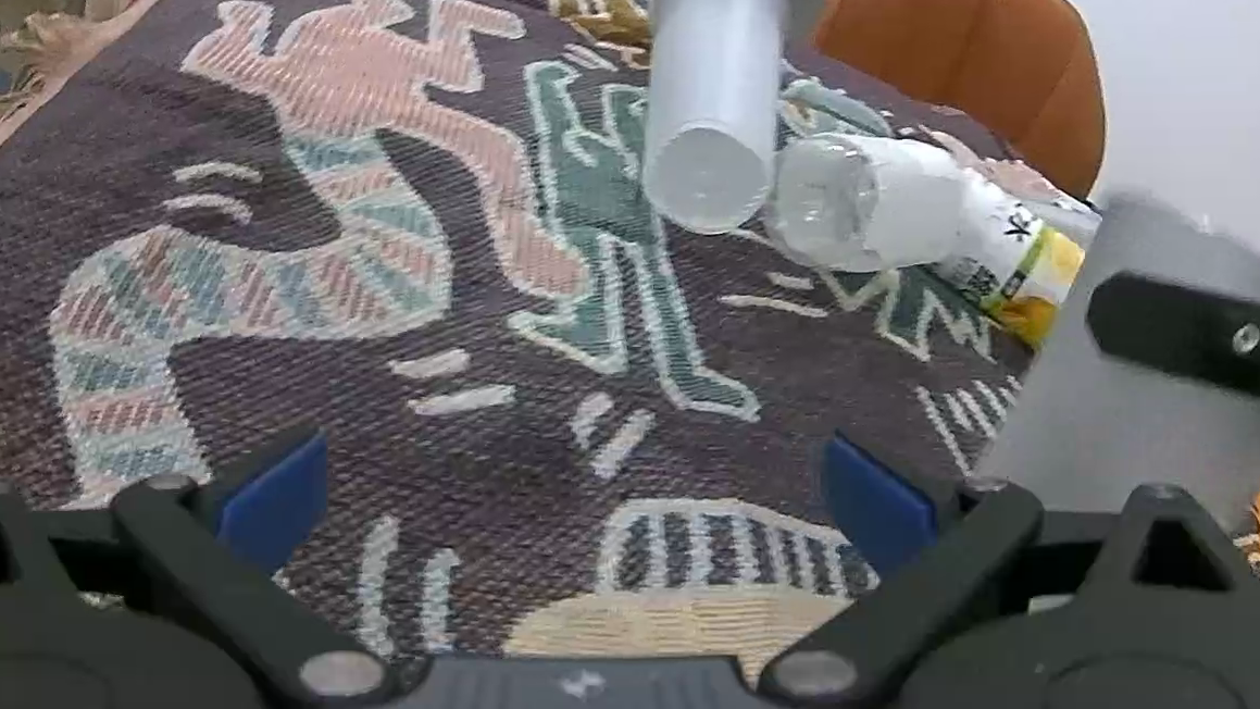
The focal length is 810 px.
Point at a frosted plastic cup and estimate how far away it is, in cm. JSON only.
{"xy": [719, 12], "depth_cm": 39.1}
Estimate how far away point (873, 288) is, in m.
0.367
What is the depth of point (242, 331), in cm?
21.7
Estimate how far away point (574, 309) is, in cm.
27.8
